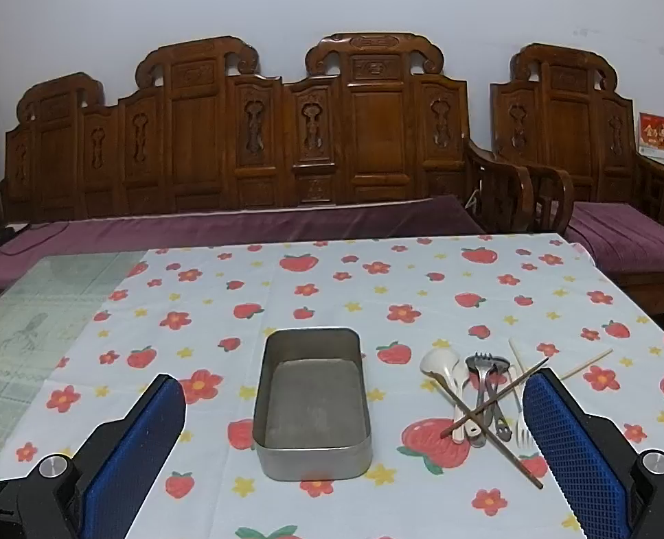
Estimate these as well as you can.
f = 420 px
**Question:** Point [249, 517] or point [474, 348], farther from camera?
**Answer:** point [474, 348]

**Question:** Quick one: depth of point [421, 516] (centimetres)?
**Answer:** ~35 centimetres

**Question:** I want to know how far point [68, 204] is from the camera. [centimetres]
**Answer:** ~159 centimetres

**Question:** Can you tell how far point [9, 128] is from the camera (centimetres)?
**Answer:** ~155 centimetres

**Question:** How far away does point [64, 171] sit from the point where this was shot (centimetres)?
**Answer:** ~156 centimetres

